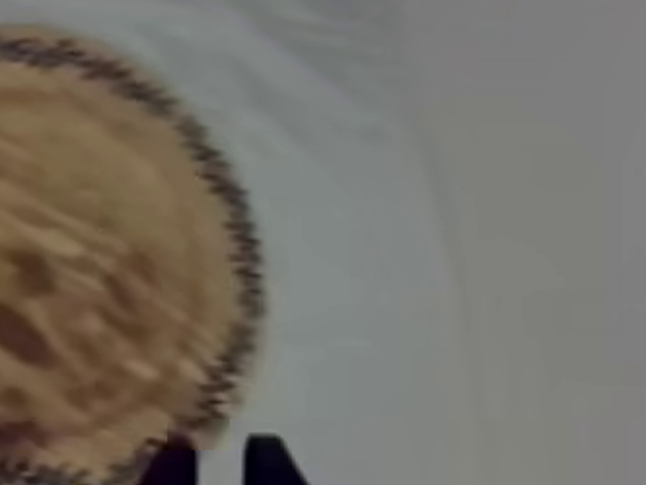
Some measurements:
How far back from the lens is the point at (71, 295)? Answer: 42.2 cm
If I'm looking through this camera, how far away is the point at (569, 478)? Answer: 57.0 cm
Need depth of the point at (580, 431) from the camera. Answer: 56.7 cm
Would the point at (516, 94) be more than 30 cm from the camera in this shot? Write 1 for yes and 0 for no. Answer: 1
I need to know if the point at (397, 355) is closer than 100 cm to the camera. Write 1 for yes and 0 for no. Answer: 1
